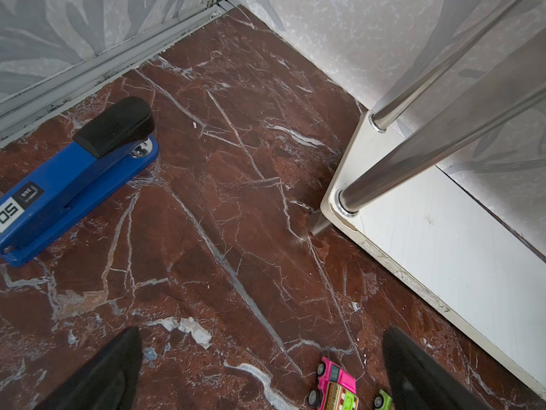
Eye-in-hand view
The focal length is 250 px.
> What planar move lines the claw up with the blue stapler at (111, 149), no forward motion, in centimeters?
left 12.1 cm, then up 3.1 cm
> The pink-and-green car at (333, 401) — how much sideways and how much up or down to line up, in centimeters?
right 6.0 cm, then down 14.8 cm
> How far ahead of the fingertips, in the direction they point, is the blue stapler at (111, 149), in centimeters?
13.8 cm
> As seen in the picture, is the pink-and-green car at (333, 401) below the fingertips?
yes
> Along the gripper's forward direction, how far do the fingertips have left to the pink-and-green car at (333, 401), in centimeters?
5.5 cm
